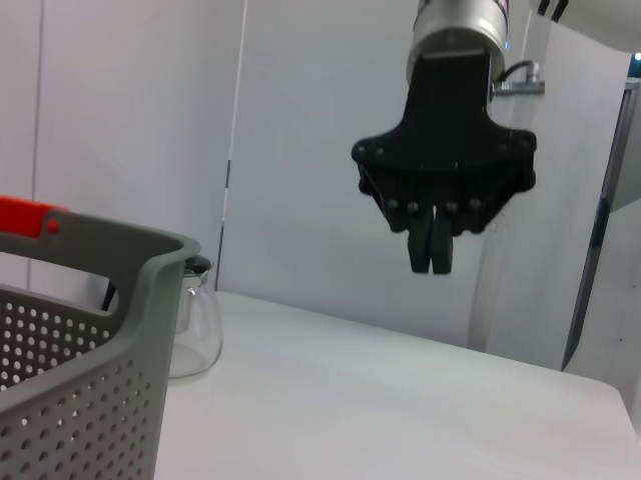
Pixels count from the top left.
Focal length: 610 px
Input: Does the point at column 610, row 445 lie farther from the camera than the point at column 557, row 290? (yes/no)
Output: No
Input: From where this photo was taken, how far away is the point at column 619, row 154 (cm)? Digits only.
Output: 145.5
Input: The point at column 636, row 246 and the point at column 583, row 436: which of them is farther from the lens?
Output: point at column 636, row 246
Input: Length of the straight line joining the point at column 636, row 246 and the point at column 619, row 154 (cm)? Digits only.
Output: 22.7
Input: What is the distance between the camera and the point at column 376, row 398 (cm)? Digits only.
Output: 62.3
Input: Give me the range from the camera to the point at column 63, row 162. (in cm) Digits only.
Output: 60.2
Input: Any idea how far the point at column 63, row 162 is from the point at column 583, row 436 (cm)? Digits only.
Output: 57.7
